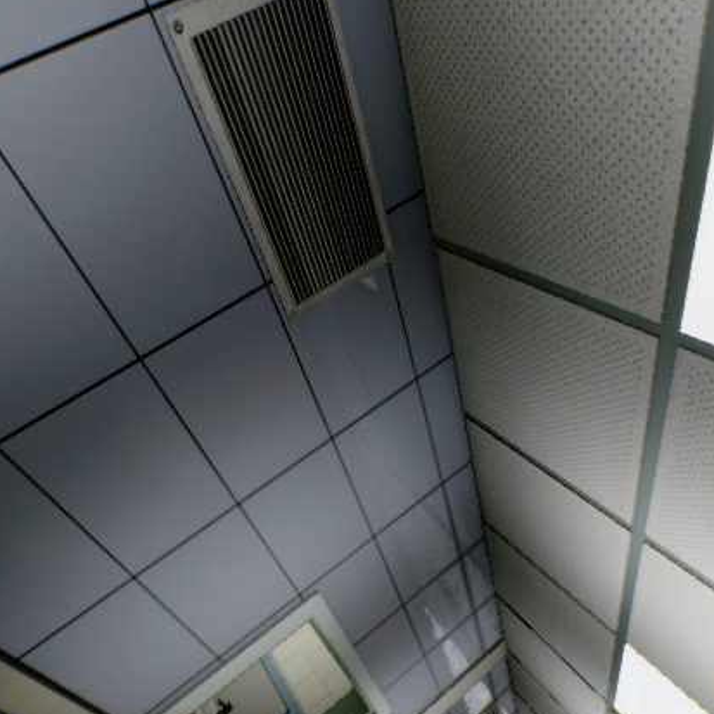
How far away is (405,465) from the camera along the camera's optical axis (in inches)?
111

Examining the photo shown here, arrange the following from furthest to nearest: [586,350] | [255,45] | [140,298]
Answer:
[586,350] → [140,298] → [255,45]

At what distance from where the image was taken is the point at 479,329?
2.30 metres

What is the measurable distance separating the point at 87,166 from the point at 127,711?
7.70 feet

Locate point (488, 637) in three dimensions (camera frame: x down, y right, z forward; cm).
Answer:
(233, 108, 446)

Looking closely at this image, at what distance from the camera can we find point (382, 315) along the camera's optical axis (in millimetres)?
2290

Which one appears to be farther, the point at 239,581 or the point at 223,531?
the point at 239,581

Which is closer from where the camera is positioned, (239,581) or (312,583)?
(239,581)

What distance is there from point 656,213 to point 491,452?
65.8 inches

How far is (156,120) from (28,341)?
71 cm

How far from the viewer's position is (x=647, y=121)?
1283mm

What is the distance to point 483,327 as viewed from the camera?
2274 millimetres

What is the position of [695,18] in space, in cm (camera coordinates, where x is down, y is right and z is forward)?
(-63, 64, 111)

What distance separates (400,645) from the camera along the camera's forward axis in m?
3.64

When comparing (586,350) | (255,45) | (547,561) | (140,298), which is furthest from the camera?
(547,561)

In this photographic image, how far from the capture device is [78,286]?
5.16ft

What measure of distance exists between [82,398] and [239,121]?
3.16 ft

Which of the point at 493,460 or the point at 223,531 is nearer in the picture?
the point at 223,531

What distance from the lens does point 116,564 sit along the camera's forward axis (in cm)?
204

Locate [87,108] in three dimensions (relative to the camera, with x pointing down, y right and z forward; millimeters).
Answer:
(-621, -681, 1423)

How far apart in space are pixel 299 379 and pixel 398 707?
3.26 metres

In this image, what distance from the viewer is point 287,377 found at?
7.02ft

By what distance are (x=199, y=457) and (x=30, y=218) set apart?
3.26 feet
